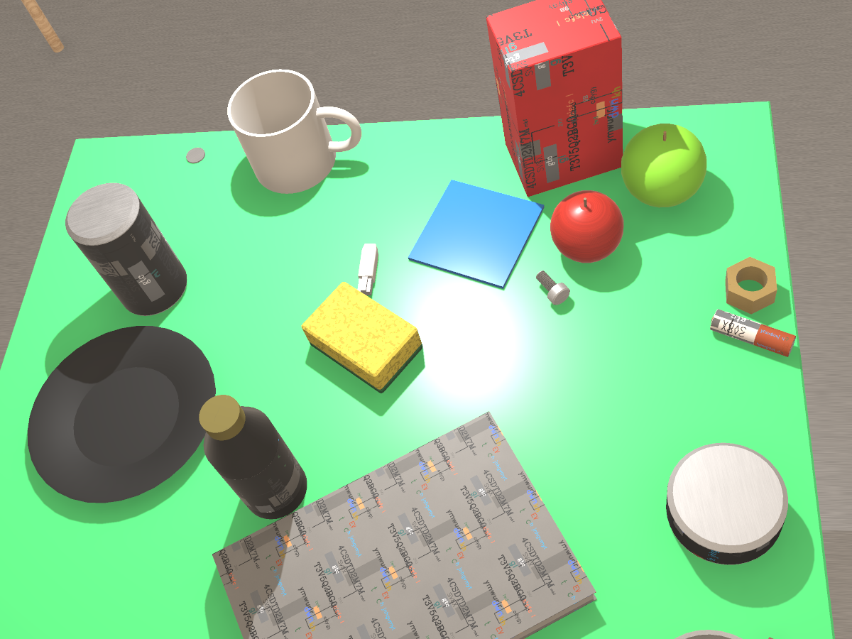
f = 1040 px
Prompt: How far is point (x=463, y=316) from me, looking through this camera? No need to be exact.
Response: approximately 91cm

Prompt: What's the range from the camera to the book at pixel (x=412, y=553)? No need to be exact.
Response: approximately 79cm

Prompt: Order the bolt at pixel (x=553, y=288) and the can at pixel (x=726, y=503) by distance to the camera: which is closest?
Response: the can

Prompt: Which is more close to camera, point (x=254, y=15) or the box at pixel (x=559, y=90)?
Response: the box at pixel (x=559, y=90)

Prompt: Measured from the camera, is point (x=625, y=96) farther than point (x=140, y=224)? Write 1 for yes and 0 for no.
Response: 1

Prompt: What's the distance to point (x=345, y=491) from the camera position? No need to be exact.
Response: approximately 82cm

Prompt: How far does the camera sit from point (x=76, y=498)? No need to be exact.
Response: approximately 86cm

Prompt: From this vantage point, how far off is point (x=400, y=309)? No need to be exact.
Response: approximately 93cm

